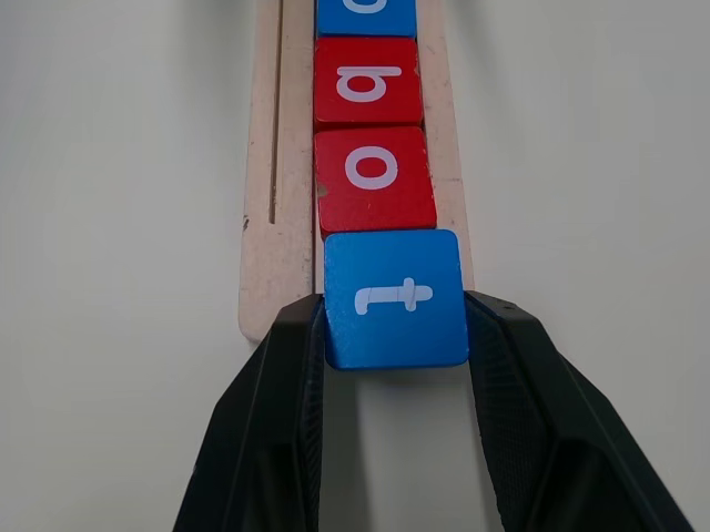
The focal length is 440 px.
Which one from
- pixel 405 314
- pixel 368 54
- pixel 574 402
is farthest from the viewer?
pixel 368 54

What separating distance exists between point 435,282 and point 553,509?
4.5 cm

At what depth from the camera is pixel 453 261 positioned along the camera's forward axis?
0.094 m

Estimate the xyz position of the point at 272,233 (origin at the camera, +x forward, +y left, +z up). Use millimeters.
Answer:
(111, 20, 8)

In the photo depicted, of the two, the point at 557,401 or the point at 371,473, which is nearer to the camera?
the point at 557,401

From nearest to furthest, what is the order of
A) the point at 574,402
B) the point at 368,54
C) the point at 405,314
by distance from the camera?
1. the point at 574,402
2. the point at 405,314
3. the point at 368,54

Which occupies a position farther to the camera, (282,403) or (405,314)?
(405,314)

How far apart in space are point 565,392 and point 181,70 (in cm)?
13.5

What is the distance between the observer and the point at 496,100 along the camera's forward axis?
0.134 m

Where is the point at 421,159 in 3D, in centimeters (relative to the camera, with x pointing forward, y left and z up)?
(11.3, -1.8, 2.8)

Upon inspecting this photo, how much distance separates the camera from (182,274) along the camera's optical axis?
114 mm

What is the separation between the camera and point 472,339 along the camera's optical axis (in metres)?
0.091

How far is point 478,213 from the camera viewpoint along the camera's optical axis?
0.122 meters

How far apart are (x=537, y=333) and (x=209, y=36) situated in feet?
0.433

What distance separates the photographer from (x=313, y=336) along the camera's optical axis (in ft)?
0.260

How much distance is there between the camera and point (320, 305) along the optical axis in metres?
0.091

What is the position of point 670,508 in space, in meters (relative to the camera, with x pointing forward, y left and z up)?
(0.051, -0.038, -0.029)

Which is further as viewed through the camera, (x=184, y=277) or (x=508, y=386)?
(x=184, y=277)

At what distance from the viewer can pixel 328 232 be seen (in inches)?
4.21

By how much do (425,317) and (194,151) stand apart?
82 mm

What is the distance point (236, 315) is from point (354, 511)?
5.4cm

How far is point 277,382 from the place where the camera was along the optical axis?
0.217ft
